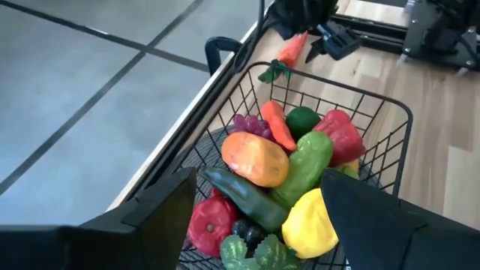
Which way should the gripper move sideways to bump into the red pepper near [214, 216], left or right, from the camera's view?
left
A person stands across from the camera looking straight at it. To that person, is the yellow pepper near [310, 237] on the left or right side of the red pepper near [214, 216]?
left
